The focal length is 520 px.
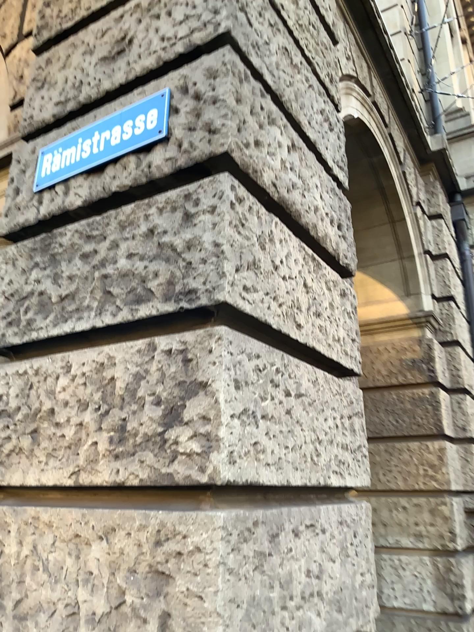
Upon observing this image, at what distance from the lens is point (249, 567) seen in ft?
4.58

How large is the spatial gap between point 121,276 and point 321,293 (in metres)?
0.88

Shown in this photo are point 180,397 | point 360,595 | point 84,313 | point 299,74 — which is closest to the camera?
point 180,397

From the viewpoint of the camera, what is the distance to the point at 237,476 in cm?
147

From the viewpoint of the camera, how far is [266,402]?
5.45 feet

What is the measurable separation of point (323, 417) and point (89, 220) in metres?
1.18

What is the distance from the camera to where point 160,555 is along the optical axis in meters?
1.39

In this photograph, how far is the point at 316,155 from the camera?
2494mm

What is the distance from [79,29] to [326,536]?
2372 mm

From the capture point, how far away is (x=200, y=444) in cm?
143

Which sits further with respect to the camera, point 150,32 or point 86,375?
point 150,32

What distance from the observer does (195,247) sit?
164 cm

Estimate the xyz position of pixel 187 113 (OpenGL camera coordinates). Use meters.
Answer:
(-0.17, 0.68, -1.83)

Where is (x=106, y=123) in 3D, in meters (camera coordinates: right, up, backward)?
(-0.51, 0.73, -2.06)

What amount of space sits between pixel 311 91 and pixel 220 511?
2.08 meters

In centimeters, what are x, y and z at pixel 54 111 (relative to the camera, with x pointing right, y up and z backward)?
(-80, 88, -232)

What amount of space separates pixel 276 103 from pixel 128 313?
3.63 feet

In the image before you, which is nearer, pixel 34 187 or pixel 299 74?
pixel 34 187

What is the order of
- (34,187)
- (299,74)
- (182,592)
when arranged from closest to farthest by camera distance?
(182,592) < (34,187) < (299,74)

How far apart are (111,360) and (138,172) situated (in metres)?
0.69

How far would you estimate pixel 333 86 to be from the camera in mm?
3037

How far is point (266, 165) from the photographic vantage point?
195cm

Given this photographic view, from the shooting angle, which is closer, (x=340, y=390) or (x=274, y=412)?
(x=274, y=412)
